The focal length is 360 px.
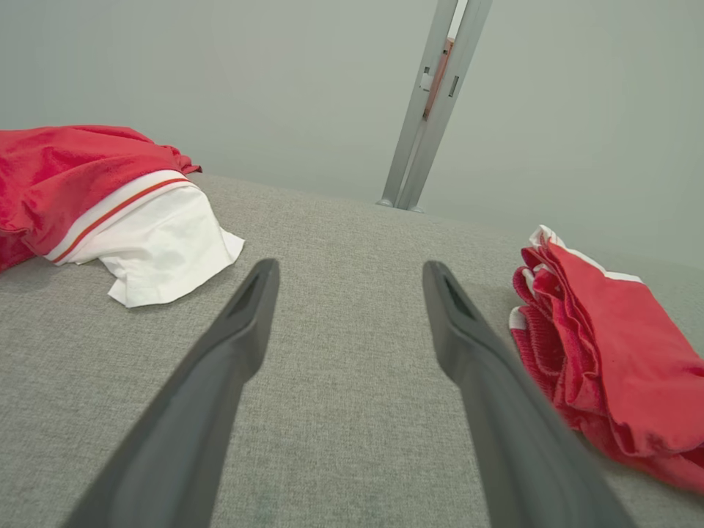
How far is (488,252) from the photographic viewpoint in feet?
1.28

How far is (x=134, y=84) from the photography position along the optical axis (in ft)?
2.02

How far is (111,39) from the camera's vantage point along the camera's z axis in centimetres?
57.0

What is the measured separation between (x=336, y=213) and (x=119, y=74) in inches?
20.93

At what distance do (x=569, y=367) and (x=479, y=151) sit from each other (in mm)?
583

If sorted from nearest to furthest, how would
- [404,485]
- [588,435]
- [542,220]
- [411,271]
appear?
[404,485] → [588,435] → [411,271] → [542,220]

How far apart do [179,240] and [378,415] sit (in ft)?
0.59

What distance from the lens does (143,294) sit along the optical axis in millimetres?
221

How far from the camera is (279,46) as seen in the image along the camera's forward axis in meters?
0.59

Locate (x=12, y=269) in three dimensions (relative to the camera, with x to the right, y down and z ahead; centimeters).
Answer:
(-23.2, 0.4, 22.9)

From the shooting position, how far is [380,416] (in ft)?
0.67

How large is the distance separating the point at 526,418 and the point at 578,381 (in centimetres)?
17.4

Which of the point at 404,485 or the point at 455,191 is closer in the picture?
the point at 404,485

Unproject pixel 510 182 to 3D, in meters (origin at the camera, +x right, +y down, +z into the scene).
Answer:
(0.326, -0.168, 0.744)

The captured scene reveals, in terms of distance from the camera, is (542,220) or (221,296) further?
(542,220)

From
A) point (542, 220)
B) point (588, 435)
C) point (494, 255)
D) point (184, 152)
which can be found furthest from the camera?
point (542, 220)

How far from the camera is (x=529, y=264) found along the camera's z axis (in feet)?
0.91

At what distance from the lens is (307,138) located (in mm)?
686

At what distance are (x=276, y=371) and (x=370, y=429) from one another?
6.3cm

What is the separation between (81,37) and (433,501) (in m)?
0.81

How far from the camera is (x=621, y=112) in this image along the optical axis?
663 millimetres

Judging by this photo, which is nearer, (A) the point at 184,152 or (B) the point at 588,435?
(B) the point at 588,435

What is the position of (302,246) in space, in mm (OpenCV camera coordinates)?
(-44, -16, 316)
